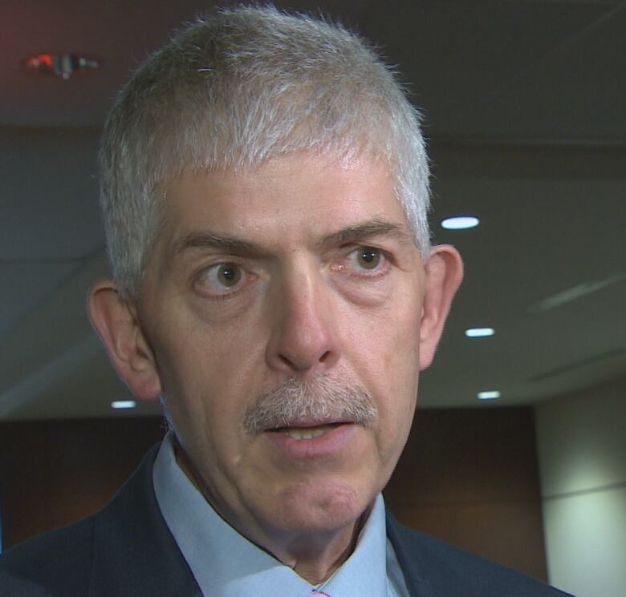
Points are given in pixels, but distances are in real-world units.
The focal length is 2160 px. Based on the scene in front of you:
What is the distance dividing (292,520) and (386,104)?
0.36 m

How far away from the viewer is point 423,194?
1.80 m

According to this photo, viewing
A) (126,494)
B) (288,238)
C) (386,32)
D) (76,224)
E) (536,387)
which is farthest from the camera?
(536,387)

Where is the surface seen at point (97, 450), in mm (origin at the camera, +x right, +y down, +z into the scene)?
(-1663, 1176, 16663)

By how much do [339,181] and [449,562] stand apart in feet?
1.93

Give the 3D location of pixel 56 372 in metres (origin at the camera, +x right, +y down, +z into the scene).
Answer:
(-1.53, 0.44, 12.92)

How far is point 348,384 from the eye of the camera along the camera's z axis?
5.25ft

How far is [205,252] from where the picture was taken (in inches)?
64.4

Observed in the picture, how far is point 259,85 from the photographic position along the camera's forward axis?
168 cm

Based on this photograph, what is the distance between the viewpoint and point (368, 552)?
1.79 m

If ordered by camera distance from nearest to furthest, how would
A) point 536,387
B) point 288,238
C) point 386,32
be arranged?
point 288,238
point 386,32
point 536,387

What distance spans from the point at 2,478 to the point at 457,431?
3.76 m

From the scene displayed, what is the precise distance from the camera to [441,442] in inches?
691

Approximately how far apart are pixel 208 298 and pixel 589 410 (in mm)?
14891

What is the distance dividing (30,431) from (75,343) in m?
4.97

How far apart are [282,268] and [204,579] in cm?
28

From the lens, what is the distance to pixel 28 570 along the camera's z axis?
69.9 inches

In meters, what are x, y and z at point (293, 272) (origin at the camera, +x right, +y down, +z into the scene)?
(-0.01, -0.02, 1.59)

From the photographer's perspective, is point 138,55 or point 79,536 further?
point 138,55

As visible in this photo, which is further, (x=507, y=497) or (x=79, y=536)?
(x=507, y=497)

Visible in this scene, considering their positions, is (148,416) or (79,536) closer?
(79,536)

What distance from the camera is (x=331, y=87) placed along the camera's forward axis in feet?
5.58

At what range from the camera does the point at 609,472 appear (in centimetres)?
1561
